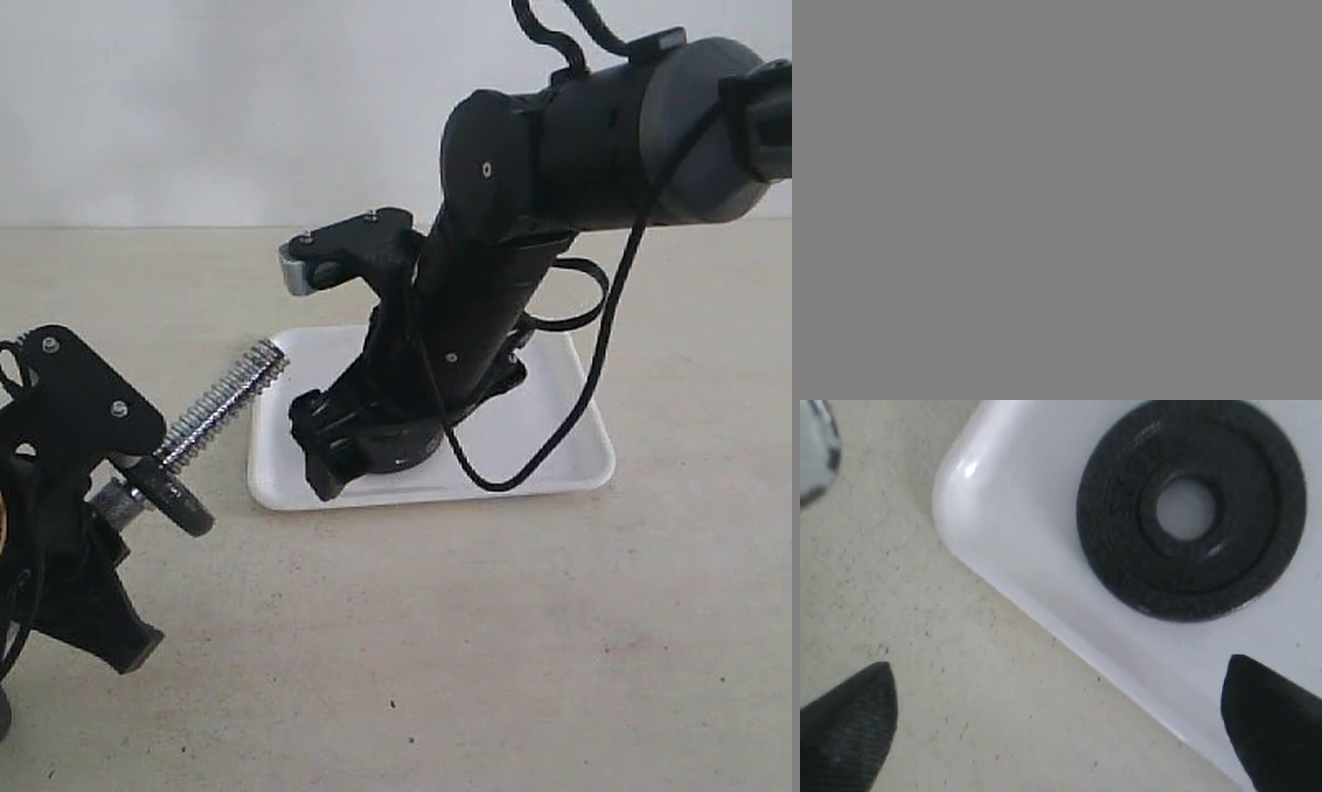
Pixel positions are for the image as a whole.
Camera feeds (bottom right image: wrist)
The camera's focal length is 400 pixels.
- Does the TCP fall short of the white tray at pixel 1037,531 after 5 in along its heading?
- No
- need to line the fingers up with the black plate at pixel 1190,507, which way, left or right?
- Right
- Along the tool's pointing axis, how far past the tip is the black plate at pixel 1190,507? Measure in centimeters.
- 7.3 cm
